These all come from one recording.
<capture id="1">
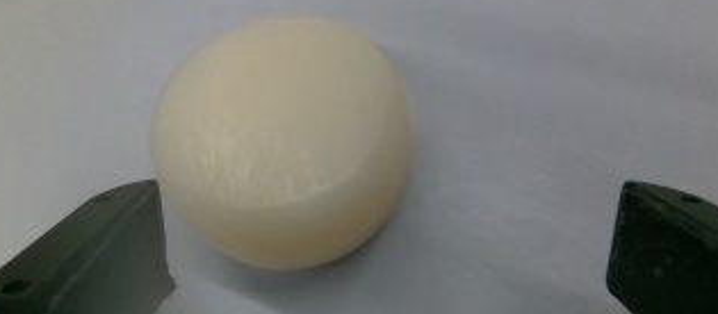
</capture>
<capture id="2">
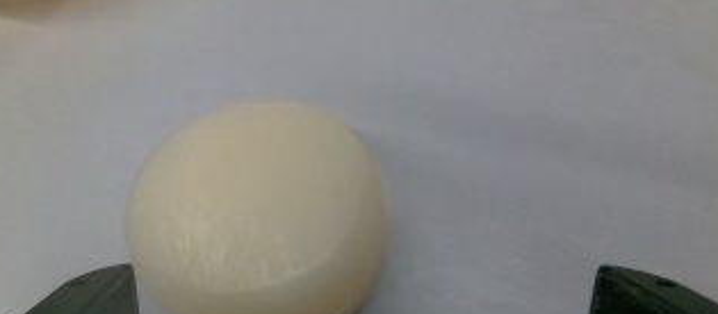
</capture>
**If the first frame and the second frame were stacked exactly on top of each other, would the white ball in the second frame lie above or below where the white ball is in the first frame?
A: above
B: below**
B: below

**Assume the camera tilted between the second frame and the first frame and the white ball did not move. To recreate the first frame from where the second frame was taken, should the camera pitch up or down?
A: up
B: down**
B: down

